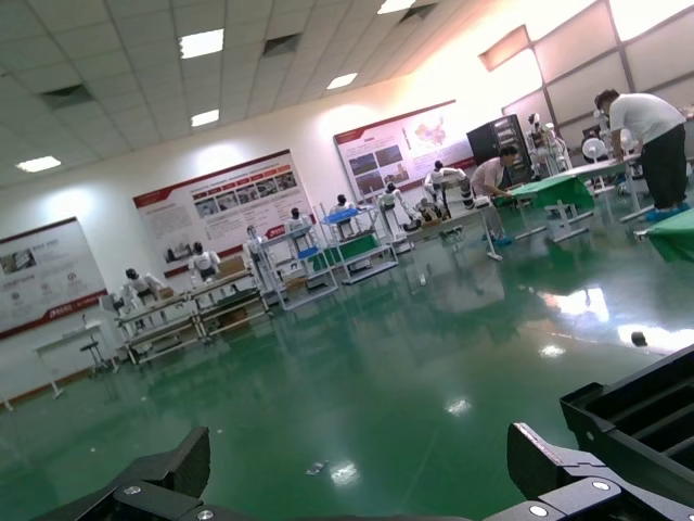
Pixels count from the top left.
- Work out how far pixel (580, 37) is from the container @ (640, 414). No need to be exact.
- About 820 cm apart.
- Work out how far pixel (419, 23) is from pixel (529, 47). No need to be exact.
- About 268 cm apart.
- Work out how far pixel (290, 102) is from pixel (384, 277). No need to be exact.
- About 355 cm apart.
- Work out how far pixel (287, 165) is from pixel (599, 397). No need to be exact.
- About 742 cm apart.
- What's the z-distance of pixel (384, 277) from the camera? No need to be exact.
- Looks like 615 cm.
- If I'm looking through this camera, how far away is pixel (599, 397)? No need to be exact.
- I'd say 53 cm.
